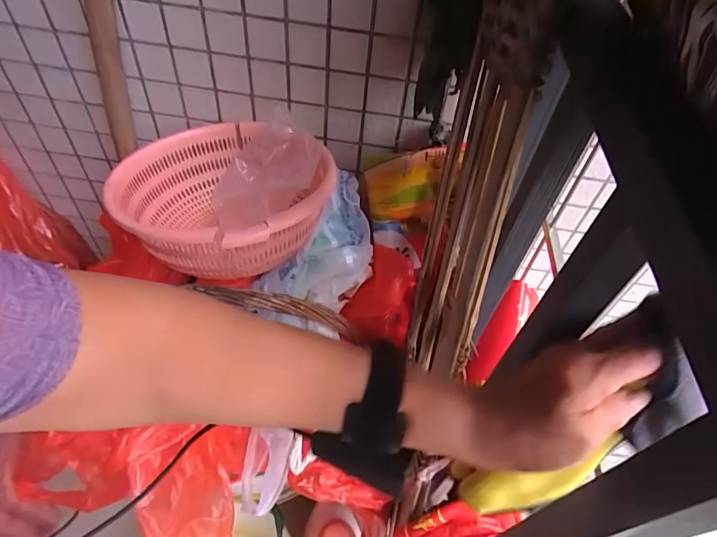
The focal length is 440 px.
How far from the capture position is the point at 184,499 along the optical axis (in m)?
0.478

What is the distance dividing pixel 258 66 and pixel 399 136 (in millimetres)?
201

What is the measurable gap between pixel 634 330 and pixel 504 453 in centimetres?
10.2

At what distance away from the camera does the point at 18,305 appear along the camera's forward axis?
7.21 inches

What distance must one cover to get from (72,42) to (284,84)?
10.63 inches

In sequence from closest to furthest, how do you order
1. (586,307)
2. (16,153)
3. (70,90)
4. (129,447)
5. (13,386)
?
(13,386) → (586,307) → (129,447) → (70,90) → (16,153)

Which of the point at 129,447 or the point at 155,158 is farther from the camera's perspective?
the point at 155,158

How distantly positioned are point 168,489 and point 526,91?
50.7 centimetres

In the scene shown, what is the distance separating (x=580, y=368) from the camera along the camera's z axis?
0.241m

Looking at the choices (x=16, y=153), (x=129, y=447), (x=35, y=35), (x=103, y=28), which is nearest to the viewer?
(x=129, y=447)

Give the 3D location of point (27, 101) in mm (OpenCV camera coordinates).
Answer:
(-482, -243, 643)

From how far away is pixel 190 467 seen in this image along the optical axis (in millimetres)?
487

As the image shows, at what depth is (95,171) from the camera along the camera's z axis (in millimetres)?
729

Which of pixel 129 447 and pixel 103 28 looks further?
pixel 103 28

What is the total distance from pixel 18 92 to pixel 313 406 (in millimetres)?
676

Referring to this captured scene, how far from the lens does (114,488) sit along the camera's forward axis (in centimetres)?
55.2

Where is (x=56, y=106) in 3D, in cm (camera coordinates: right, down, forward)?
(-43.9, -23.5, 64.4)

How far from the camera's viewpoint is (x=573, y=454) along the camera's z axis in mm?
235

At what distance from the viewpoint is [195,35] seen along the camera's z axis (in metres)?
0.532

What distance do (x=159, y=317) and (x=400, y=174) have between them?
1.303 feet

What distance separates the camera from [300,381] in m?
0.263

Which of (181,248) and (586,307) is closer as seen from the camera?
(586,307)

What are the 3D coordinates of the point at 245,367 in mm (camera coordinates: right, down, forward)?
(-64, 56, 253)
